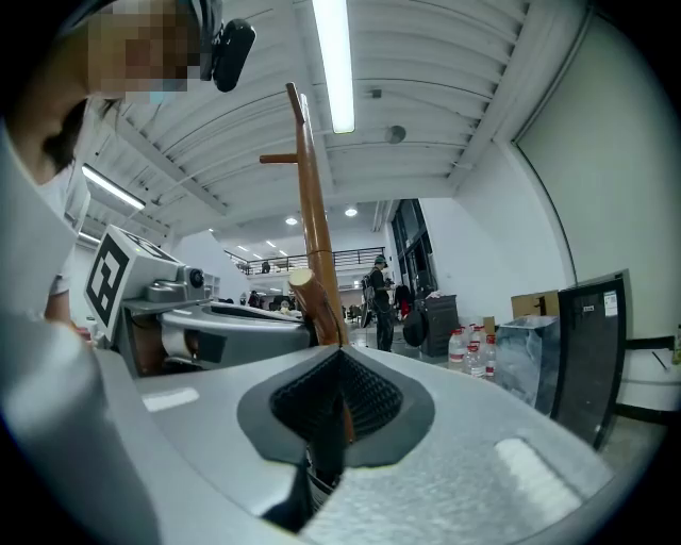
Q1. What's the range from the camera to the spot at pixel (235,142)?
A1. 1.29 m

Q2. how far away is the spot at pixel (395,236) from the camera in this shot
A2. 5.98 m

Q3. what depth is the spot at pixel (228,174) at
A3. 1.74 m

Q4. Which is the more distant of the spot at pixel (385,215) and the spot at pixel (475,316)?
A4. the spot at pixel (385,215)

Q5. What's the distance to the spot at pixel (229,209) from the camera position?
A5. 2.34 m

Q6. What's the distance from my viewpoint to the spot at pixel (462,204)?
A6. 1.90 m

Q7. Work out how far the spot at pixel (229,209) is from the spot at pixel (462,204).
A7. 3.68 m

